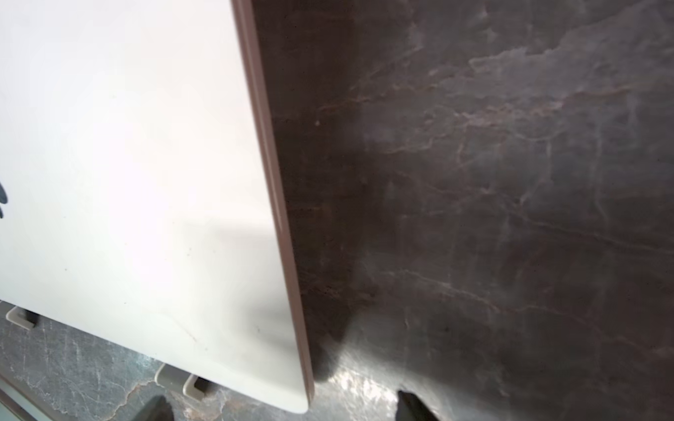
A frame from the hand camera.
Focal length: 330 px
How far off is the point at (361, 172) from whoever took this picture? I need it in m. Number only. 0.167
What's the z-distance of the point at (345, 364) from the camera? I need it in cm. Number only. 16.1
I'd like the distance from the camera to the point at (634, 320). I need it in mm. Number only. 137
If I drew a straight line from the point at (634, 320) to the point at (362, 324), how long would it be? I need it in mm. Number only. 96
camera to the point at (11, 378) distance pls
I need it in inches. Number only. 9.1
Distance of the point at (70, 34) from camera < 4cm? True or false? false
